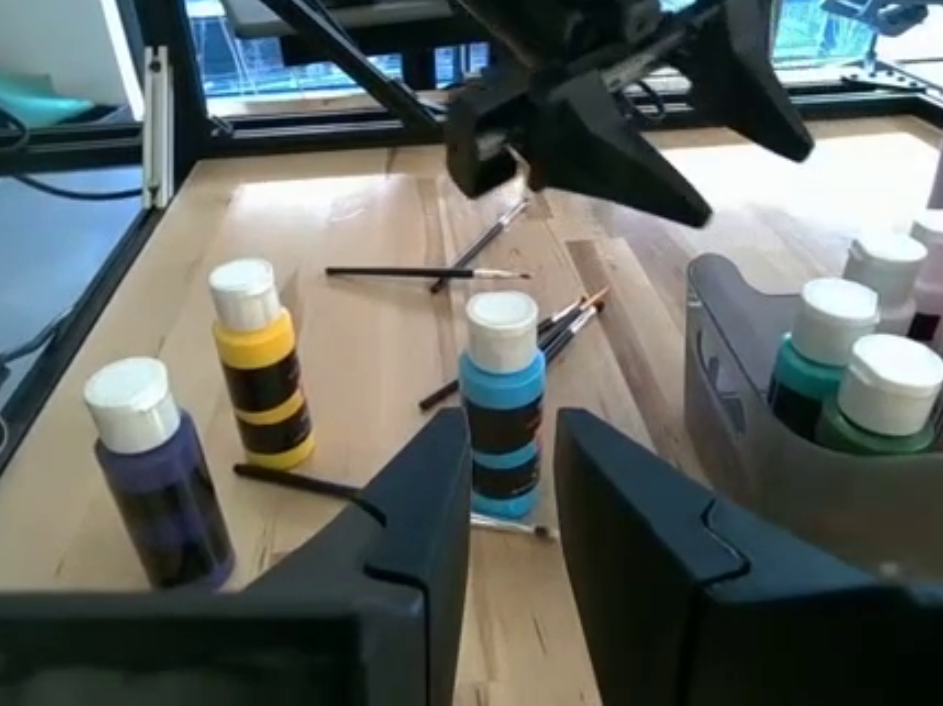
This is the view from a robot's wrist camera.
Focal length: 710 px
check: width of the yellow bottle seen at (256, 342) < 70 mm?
Yes.
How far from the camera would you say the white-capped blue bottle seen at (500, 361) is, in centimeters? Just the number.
26.5
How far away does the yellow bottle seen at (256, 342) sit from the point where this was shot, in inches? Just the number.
11.8
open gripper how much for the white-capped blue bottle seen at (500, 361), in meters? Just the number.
0.030
